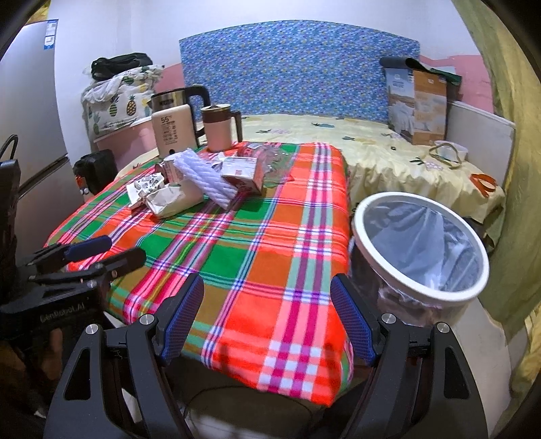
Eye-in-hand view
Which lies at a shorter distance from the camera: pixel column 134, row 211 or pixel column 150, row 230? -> pixel column 150, row 230
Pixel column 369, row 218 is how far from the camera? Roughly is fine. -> 0.31 meters
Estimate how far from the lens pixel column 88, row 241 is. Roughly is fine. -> 0.16 meters
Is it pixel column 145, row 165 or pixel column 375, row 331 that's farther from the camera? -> pixel column 145, row 165
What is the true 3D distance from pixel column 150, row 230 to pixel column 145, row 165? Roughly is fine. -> 0.37 meters
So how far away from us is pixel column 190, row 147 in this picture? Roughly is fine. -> 0.60 meters
